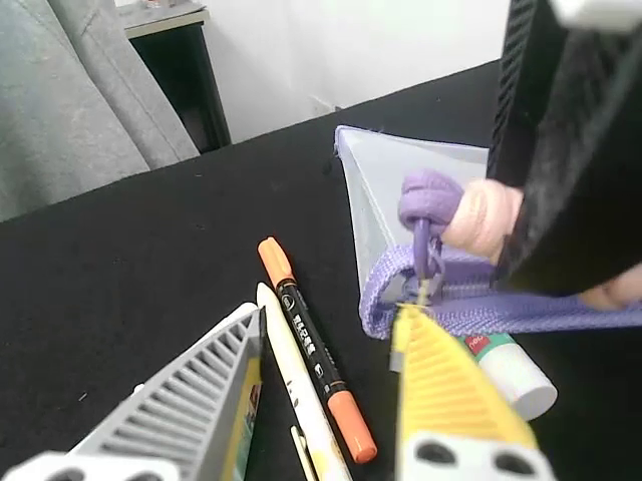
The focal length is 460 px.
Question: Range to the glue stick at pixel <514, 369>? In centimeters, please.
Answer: roughly 16.4 centimeters

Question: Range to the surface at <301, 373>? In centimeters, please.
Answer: roughly 19.7 centimeters

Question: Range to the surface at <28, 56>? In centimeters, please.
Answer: roughly 46.7 centimeters

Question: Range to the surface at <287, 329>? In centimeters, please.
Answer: roughly 22.1 centimeters

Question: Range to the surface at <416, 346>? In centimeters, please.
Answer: roughly 12.1 centimeters

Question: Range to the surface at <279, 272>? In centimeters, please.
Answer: roughly 24.7 centimeters

